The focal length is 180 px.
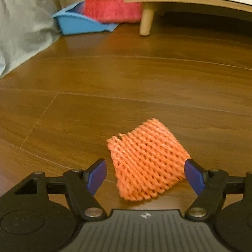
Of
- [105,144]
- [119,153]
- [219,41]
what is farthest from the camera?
[219,41]

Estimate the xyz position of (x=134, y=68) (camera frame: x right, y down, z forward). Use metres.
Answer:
(0.016, -0.116, 0.344)

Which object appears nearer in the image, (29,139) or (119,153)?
(119,153)

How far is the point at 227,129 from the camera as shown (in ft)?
0.700

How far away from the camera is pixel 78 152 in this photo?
0.228 m

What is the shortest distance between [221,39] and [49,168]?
51.3cm

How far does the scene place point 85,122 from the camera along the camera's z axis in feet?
0.862

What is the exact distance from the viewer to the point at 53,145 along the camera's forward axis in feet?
0.795

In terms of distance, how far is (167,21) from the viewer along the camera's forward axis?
53.0 cm

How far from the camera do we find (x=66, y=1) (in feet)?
1.898

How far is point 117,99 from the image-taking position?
0.287 meters

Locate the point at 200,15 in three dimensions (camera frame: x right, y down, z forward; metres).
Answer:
(0.282, -0.435, 0.548)

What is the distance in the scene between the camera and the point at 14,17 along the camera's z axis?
0.420 meters

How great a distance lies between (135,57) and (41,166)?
0.294 m

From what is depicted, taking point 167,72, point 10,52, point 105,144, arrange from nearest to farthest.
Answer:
point 105,144
point 167,72
point 10,52

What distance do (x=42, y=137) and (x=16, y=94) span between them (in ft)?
0.654

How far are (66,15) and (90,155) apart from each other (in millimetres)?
535

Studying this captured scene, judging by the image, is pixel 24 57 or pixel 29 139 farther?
pixel 24 57

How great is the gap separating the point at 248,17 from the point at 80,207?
2.597ft

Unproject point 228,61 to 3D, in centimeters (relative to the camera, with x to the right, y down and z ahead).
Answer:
(22.4, -14.2, 32.3)

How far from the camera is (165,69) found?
1.070 ft

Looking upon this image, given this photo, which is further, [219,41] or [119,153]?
[219,41]

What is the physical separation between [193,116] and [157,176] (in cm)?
11.0
